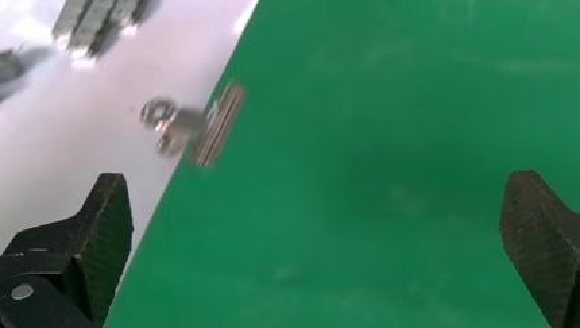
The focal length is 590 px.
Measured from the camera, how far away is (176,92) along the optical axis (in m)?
0.613

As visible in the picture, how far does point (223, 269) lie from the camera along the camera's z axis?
0.334 m

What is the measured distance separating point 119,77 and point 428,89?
0.376m

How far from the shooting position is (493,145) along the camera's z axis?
362 millimetres

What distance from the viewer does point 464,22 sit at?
1.441 ft

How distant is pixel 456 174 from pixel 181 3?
0.480m

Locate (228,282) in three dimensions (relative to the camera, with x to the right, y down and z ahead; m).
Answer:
(-0.034, 0.066, 0.328)

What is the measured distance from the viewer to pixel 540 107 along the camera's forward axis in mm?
375

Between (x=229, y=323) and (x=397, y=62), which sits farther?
(x=397, y=62)

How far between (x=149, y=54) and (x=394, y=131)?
1.241ft

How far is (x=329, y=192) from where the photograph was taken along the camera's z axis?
35.8 cm

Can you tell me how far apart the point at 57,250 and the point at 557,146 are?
1.031ft

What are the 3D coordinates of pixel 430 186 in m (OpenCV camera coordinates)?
(0.083, 0.013, 0.349)

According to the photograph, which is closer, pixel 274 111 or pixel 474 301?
pixel 474 301

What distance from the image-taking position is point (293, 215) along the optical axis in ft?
1.152

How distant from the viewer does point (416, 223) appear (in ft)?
1.099

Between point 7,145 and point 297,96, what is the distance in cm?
35.9

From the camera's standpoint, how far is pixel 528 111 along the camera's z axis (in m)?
0.375

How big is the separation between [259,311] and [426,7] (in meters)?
0.276

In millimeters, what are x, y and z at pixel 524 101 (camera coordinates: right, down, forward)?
(151, -40, 381)
